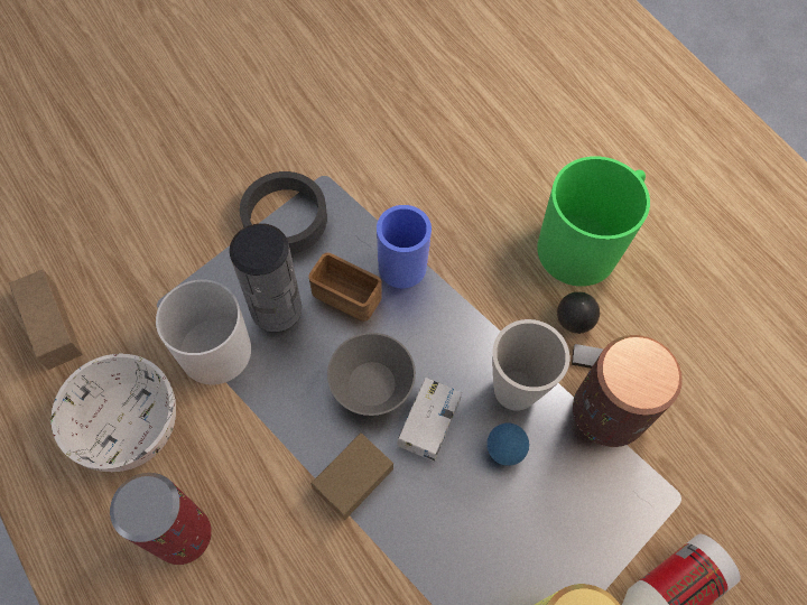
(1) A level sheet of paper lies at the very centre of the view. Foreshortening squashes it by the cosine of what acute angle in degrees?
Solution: 26
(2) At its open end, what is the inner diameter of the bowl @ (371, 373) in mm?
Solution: 81
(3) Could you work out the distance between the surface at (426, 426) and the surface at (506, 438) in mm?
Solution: 75
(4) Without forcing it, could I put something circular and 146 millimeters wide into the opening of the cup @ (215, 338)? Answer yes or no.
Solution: no
